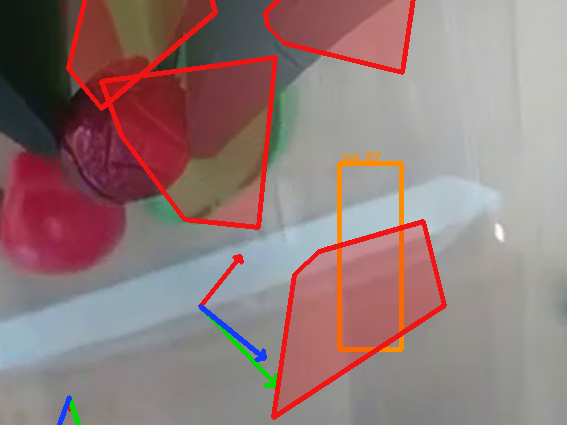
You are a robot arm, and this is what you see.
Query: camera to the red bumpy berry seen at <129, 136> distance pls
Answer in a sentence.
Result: The red bumpy berry seen at <129, 136> lies at roughly 93 millimeters from the camera.
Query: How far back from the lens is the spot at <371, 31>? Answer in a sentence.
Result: The spot at <371, 31> lies at roughly 156 millimeters from the camera.
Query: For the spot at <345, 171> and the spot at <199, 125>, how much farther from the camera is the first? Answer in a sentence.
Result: Along the optical axis, the spot at <345, 171> is offset behind the spot at <199, 125> by 70 millimeters.
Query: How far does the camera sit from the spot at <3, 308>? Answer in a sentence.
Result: From the viewpoint of this photo, the spot at <3, 308> is 157 millimeters away.
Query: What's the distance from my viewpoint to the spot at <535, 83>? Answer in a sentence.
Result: The camera is separated from the spot at <535, 83> by 166 millimeters.
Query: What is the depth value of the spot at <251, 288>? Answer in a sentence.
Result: Measured from the camera, the spot at <251, 288> is 164 millimeters away.
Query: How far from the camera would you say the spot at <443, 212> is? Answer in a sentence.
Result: The estimated depth of the spot at <443, 212> from the camera is 169 millimeters.
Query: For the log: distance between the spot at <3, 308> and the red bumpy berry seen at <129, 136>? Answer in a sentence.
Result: Measured in 3D, the distance from the spot at <3, 308> to the red bumpy berry seen at <129, 136> is 84 millimeters.
